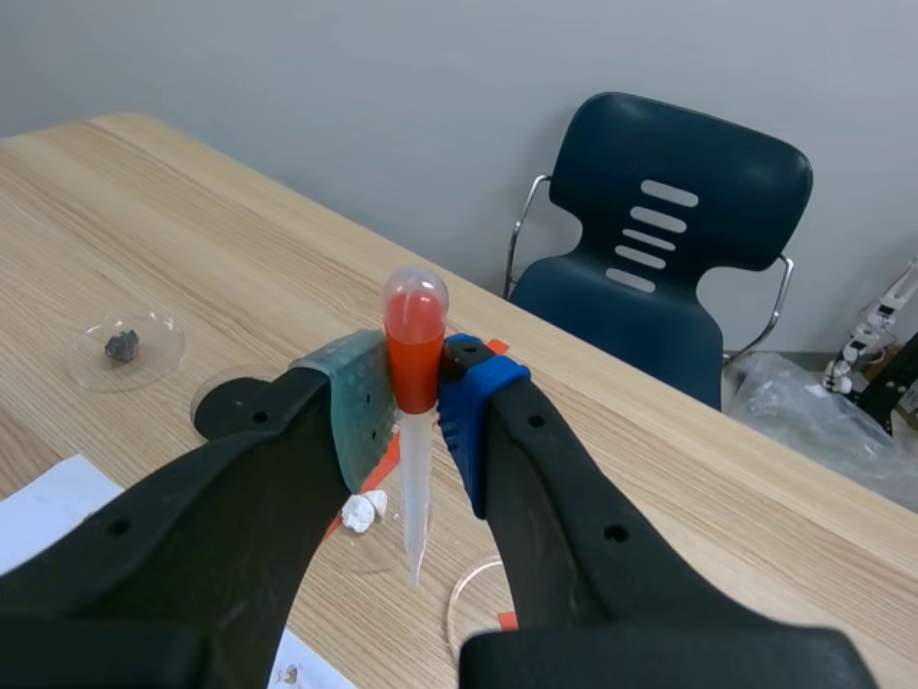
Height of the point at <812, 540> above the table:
0 millimeters
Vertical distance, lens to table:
375 millimeters
